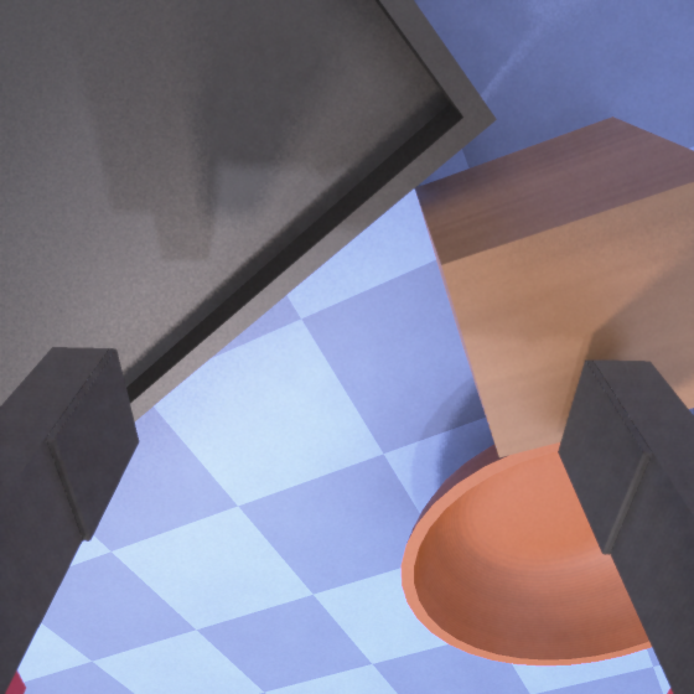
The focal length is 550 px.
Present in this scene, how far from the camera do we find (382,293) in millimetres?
115

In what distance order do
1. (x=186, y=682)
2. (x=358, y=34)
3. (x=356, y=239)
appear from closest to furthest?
(x=358, y=34) → (x=356, y=239) → (x=186, y=682)

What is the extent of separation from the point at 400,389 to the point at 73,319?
0.072 metres

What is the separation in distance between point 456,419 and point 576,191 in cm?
6.8

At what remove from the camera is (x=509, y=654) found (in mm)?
146

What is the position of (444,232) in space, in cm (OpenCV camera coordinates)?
(1.4, -1.7, 8.1)

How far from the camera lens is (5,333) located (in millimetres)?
117

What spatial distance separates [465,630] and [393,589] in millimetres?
29

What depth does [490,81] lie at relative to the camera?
0.308 ft

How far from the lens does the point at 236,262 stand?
108mm

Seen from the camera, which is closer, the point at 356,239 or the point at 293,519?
the point at 356,239

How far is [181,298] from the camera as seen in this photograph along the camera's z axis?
0.112m

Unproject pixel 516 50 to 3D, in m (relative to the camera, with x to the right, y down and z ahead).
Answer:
(0.028, -0.049, 0.091)

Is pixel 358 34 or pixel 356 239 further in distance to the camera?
pixel 356 239

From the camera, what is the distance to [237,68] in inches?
3.55

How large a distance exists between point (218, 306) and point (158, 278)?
13 mm

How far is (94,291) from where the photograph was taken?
112mm
